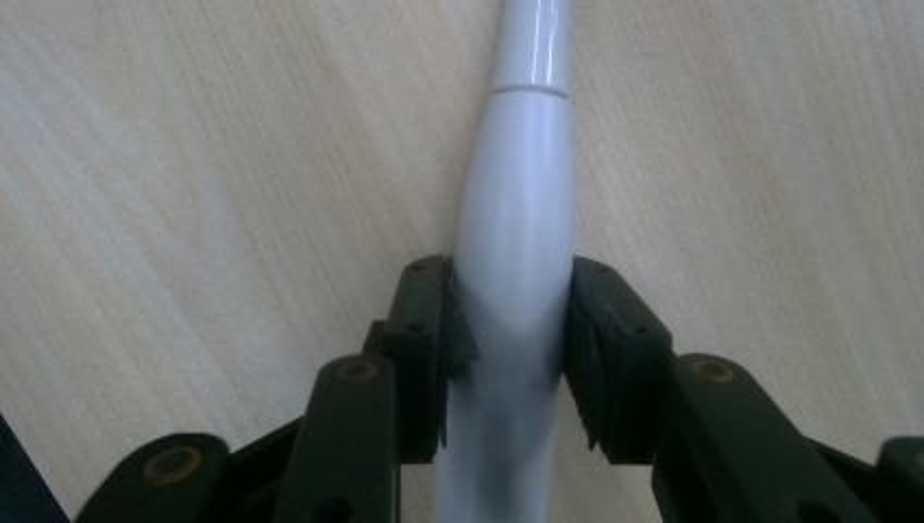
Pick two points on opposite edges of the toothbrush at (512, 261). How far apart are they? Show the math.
True size ≈ 2.1 cm
Edges: (456, 257), (571, 266)
Size in pixels = √((571 − 456)² + (266 − 257)²) = 115 px
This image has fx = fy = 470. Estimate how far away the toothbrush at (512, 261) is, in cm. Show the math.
Depth = focal length × true size ÷ size in pixels = 470 × 2.1 ÷ 115 = 8.6 cm
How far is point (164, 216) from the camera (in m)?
0.109
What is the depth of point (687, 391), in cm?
6.5
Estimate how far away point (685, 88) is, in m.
0.107
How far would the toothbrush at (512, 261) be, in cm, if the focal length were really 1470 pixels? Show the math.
Depth = focal length × true size ÷ size in pixels = 1470 × 2.1 ÷ 115 = 26.8 cm
